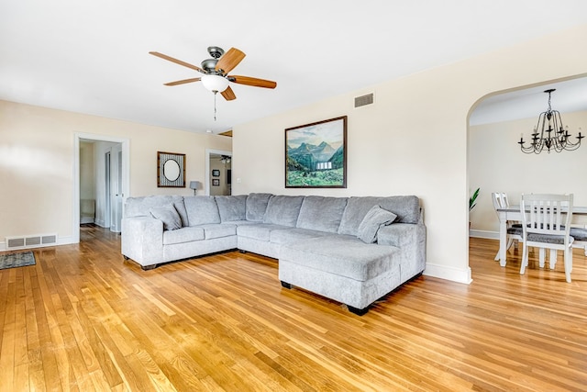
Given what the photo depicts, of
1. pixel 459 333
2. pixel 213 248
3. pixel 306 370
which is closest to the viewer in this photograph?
pixel 306 370

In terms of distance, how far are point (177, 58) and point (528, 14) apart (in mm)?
3286

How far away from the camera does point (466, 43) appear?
2.63m

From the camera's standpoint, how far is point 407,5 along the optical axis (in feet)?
6.84

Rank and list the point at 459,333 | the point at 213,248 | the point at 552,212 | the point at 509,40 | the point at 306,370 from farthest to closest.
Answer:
the point at 213,248 > the point at 552,212 > the point at 509,40 > the point at 459,333 > the point at 306,370

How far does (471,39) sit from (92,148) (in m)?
9.33

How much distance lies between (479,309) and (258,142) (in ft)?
14.9

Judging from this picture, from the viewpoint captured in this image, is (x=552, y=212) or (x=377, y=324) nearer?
(x=377, y=324)

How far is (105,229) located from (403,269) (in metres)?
7.10

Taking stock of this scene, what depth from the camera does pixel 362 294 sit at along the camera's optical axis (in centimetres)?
215

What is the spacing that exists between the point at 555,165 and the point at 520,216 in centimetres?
262

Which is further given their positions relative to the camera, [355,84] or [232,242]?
[232,242]

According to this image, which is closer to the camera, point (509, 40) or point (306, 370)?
point (306, 370)

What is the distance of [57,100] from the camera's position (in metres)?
4.36

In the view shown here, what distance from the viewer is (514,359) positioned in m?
1.62

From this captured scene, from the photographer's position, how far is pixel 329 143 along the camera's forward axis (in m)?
4.25

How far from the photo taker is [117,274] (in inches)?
126

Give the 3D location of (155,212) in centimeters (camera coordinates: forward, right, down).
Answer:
(376, -195, 23)

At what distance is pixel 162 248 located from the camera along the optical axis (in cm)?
357

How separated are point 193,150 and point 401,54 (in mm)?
5343

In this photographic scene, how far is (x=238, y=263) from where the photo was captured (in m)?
3.71

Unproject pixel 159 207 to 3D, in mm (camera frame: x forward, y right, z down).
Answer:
(3941, -1989, 163)

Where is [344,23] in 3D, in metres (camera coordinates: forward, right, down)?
(2.33, 0.45, -1.51)
